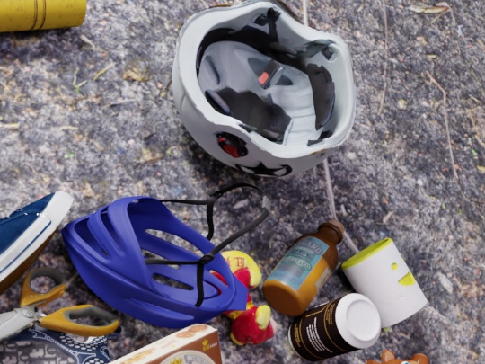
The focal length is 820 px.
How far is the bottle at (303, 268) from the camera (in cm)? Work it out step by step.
Opposite edges: (339, 221), (273, 309)
Actual span: about 15.4 cm
Span in the image = sqrt((339 - 273)^2 + (309 - 221)^2) = 110 px
Depth = focal length * actual span / span in the image = 820 * 15.4 / 110 = 114.8 cm
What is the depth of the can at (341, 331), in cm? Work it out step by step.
Opposite edges: (291, 343), (379, 313)
Actual span: about 12.5 cm
Span in the image = sqrt((379 - 291)^2 + (343 - 313)^2) = 93 px
Depth = focal length * actual span / span in the image = 820 * 12.5 / 93 = 110.2 cm
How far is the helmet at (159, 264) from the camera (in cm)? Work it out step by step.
Opposite edges: (63, 242), (268, 215)
Actual span: about 24.7 cm
Span in the image = sqrt((268 - 63)^2 + (242 - 215)^2) = 207 px
Depth = focal length * actual span / span in the image = 820 * 24.7 / 207 = 97.8 cm
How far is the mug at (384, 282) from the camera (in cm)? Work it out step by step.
Opposite edges: (363, 249), (405, 319)
Actual span: about 11.9 cm
Span in the image = sqrt((405 - 363)^2 + (319 - 249)^2) = 82 px
Depth = focal length * actual span / span in the image = 820 * 11.9 / 82 = 119.0 cm
